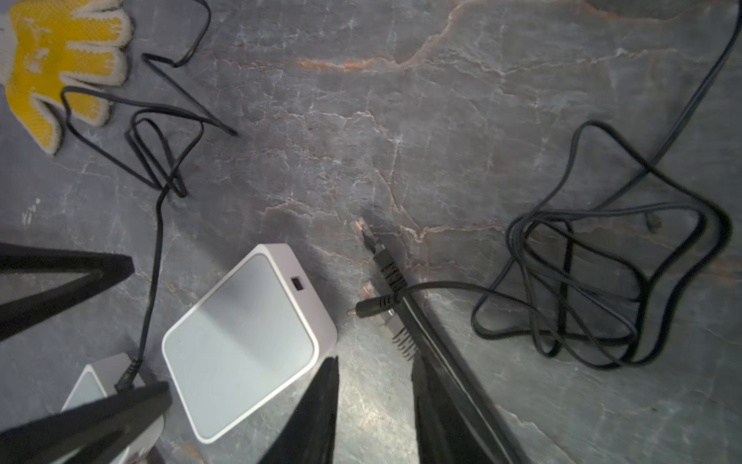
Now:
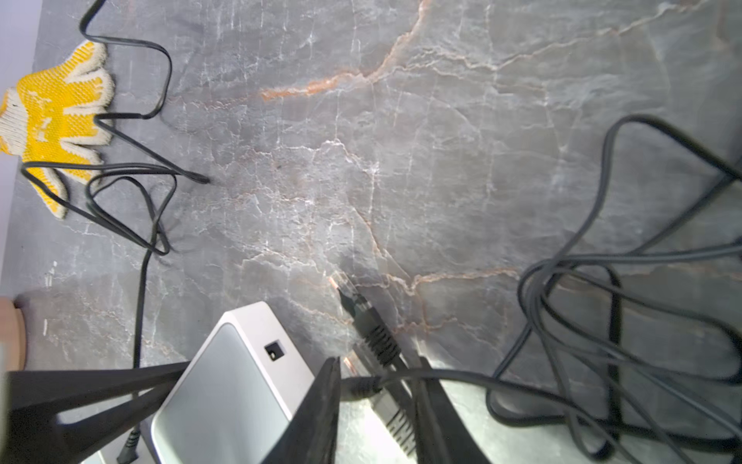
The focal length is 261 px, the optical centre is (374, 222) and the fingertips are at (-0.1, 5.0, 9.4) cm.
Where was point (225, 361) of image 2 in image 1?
[253, 286]
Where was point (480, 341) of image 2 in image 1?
[470, 278]
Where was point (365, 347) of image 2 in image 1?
[380, 277]
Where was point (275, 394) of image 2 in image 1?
[300, 316]
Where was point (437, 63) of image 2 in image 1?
[458, 62]
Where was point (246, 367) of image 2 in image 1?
[273, 293]
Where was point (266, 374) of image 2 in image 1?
[293, 299]
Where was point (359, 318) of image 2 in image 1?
[378, 254]
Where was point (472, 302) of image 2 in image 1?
[467, 249]
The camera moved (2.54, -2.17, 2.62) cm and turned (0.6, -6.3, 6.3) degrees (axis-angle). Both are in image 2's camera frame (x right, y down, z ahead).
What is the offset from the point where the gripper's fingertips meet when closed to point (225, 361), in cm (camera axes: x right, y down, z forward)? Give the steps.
Match in image 1: (253, 286)
Lens distortion: small
Corrected for the turn = (253, 286) rotated by (-0.6, 6.3, -6.3) degrees = (293, 297)
Shift in x = 293 − 225 = 68 px
Pixels from centre = 293 − 374 = -81 px
Depth = (focal length × move right − pixels from centre × move ahead) / shift = (261 × 2.54 − (-81) × 2.62) / 68 = (662.94 − (-212.22)) / 68 = 875.16 / 68 = 12.9 cm
Right of the camera ≈ -7.4 cm
Down from the camera ≈ 6.4 cm
From the fingertips = (right, down, depth) − fingertips = (-7.4, 6.4, 12.9) − (-0.1, 5.0, 9.4) = (-7.3, 1.4, 3.5) cm
If I closed now, would that point be between the fingertips? no
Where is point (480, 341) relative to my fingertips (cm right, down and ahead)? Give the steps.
Match in image 1: (470, 278)
Lens distortion: small
Corrected for the turn = (470, 278) rotated by (-0.6, 6.3, -6.3) degrees = (510, 271)
Shift in y = 271 − 341 = -70 px
Pixels from centre = 271 − 222 = 49 px
Depth = (focal length × move down − pixels from centre × move ahead) / shift = (261 × (-2.17) − 49 × 2.62) / (-70) = (-566.37 − 128.38) / (-70) = -694.75 / (-70) = 9.9 cm
Right of the camera ≈ 4.0 cm
Down from the camera ≈ 4.2 cm
From the fingertips = (right, down, depth) − fingertips = (4.0, 4.2, 9.9) − (-0.1, 5.0, 9.4) = (4.1, -0.8, 0.5) cm
If I closed now, would that point be between the fingertips? maybe
